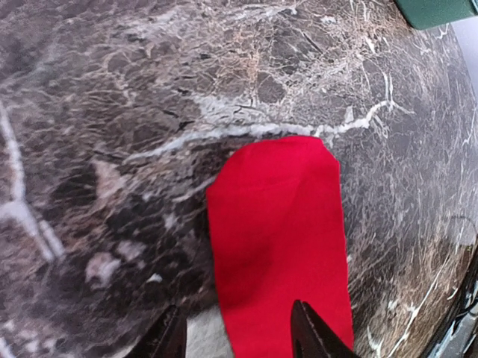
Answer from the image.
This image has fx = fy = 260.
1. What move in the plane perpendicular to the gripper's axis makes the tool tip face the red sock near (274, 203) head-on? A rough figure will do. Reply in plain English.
Aiming the tool tip at the red sock without moving forward requires 2 centimetres right and 3 centimetres up.
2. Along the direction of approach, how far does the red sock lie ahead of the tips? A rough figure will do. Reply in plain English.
Only counting the approach direction, the red sock is forward of the fingertip plane by 4 centimetres.
